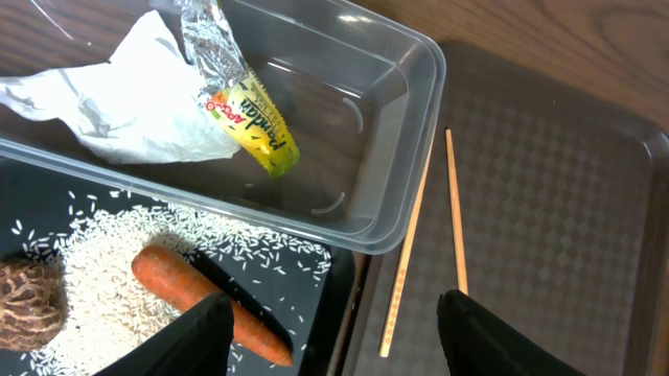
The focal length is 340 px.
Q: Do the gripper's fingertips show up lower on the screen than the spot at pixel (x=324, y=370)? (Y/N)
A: N
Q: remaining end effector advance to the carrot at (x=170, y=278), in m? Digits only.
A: 0.103
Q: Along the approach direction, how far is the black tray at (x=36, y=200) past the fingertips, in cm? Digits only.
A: 13.4
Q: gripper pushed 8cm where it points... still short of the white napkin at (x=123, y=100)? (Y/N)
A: Y
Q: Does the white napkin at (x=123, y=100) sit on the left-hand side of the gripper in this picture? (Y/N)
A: Y
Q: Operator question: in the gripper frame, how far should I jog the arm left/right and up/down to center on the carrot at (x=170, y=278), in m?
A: 0.109 left and 0.079 down
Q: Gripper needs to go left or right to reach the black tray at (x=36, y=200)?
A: left
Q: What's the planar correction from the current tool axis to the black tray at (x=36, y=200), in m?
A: 0.208 left and 0.037 down
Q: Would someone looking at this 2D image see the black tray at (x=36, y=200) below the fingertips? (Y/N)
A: N
